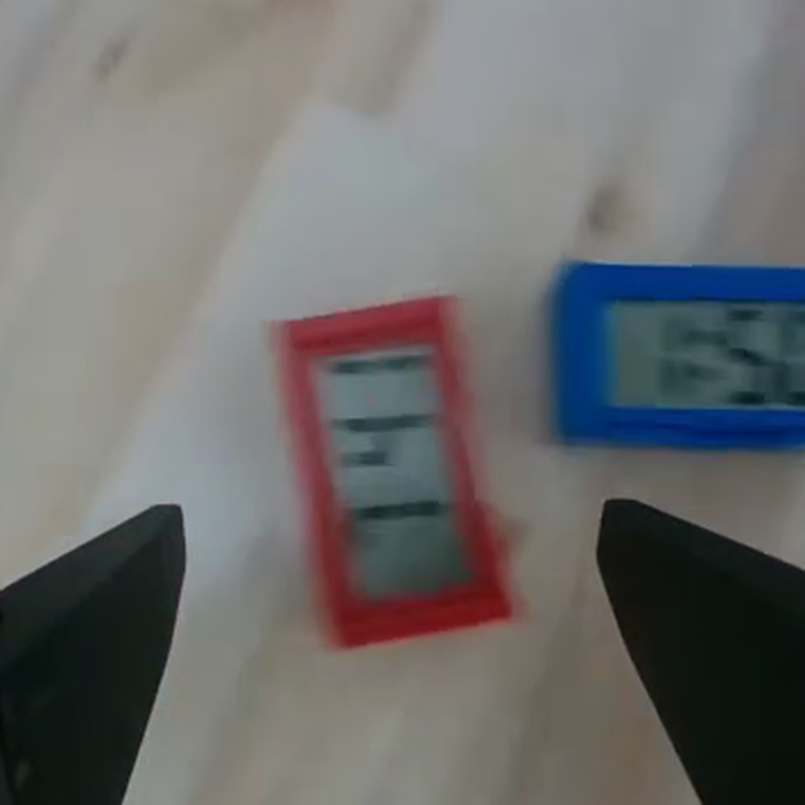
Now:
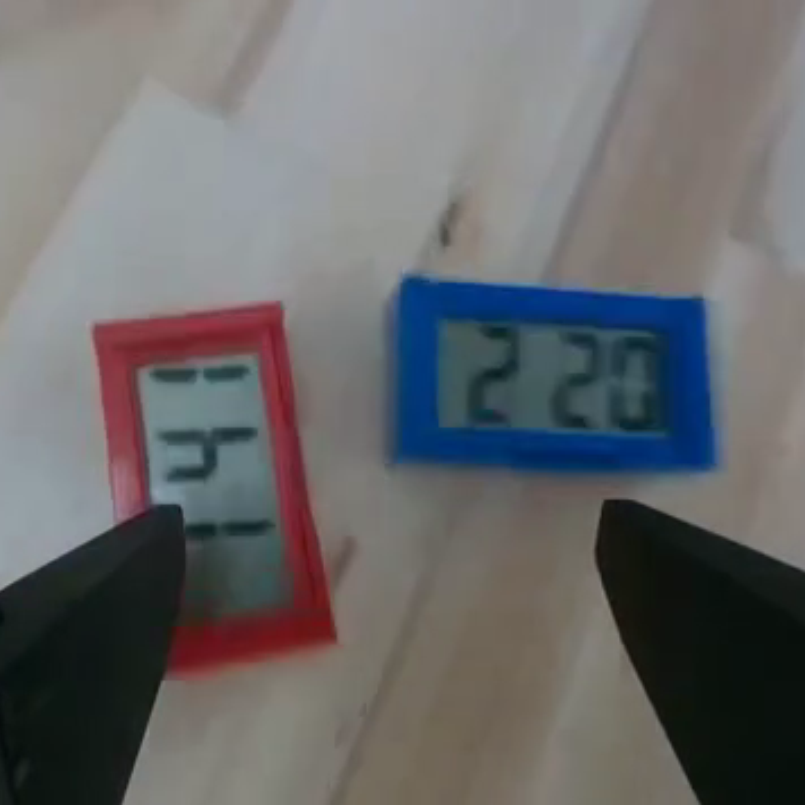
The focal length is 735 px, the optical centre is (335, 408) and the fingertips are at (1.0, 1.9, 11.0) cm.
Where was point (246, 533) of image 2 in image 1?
[421, 514]
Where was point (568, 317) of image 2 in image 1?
[736, 295]
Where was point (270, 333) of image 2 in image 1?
[438, 325]
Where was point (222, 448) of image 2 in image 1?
[396, 435]
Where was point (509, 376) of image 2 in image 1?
[677, 354]
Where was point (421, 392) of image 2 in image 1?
[587, 374]
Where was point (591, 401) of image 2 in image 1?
[762, 376]
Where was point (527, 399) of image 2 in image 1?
[695, 376]
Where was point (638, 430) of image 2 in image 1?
out of view
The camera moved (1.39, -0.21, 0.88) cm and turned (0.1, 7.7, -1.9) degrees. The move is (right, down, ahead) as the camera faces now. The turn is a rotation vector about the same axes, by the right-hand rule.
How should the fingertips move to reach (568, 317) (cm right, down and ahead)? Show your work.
In image 1: (736, 295)
Lens distortion: small
With the camera's turn undone = (736, 295) rotated by (-0.1, -7.7, 1.9) degrees = (619, 314)
Disparity in x = 619 - 568 = 51 px
Pixels from centre = 619 - 335 = 284 px
Depth = (focal length · move right - pixels from centre · move ahead) / disparity = (735 · 1.39 - 284 · 0.88) / 51 = (1021.65 - 249.92) / 51 = 771.73 / 51 = 15.1 cm
Right of the camera = (x - centre x) · depth / focal length = (568 - 335) · 15.1 / 735 = 4.8 cm
Down from the camera = (y - centre y) · depth / focal length = (317 - 408) · 15.1 / 735 = -1.9 cm
From the fingertips = (right, down, depth) - fingertips = (4.8, -1.9, 15.1) - (1.0, 1.9, 11.0) = (3.8, -3.8, 4.1) cm
Between the fingers? no
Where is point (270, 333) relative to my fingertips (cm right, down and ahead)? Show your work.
In image 1: (438, 325)
Lens distortion: small
With the camera's turn undone = (438, 325) rotated by (-0.1, -7.7, 1.9) degrees = (341, 329)
Disparity in x = 341 - 270 = 71 px
Pixels from centre = 341 - 335 = 6 px
Depth = (focal length · move right - pixels from centre · move ahead) / disparity = (735 · 1.39 - 6 · 0.88) / 71 = (1021.65 - 5.28) / 71 = 1016.37 / 71 = 14.3 cm
Right of the camera = (x - centre x) · depth / focal length = (270 - 335) · 14.3 / 735 = -1.3 cm
Down from the camera = (y - centre y) · depth / focal length = (333 - 408) · 14.3 / 735 = -1.5 cm
From the fingertips = (right, down, depth) - fingertips = (-1.3, -1.5, 14.3) - (1.0, 1.9, 11.0) = (-2.3, -3.4, 3.3) cm
Between the fingers? no
